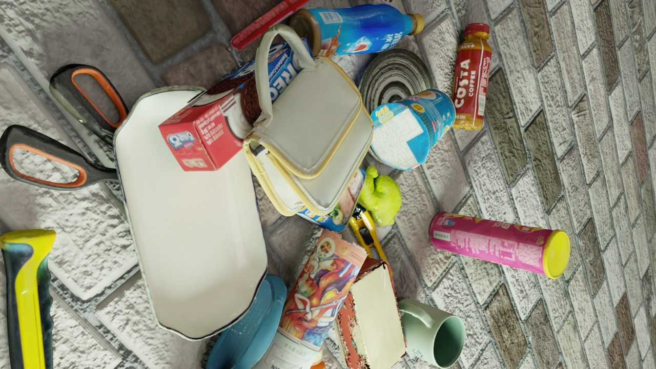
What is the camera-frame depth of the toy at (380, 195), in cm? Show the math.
Edge pixels: (375, 167), (375, 222)
True size parallel to the image plane: about 8.4 cm
Size in pixels = 222 - 167 = 55 px
Focal length: about 470 px
Depth = focal length * true size / size in pixels = 470 * 8.4 / 55 = 71.8 cm
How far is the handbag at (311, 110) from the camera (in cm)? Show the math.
Edge pixels: (287, 25), (287, 216)
True size parallel to the image plane: about 20.3 cm
Size in pixels = 216 - 25 = 191 px
Depth = focal length * true size / size in pixels = 470 * 20.3 / 191 = 50.0 cm
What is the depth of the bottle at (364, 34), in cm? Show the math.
Edge pixels: (290, 27), (423, 19)
True size parallel to the image plane: about 18.0 cm
Size in pixels = sqrt((423 - 290)^2 + (27 - 19)^2) = 133 px
Depth = focal length * true size / size in pixels = 470 * 18.0 / 133 = 63.6 cm
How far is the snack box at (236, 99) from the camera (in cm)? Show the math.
Edge pixels: (173, 155), (296, 57)
True size parallel to the image plane: about 17.2 cm
Size in pixels = sqrt((296 - 173)^2 + (155 - 57)^2) = 157 px
Depth = focal length * true size / size in pixels = 470 * 17.2 / 157 = 51.5 cm
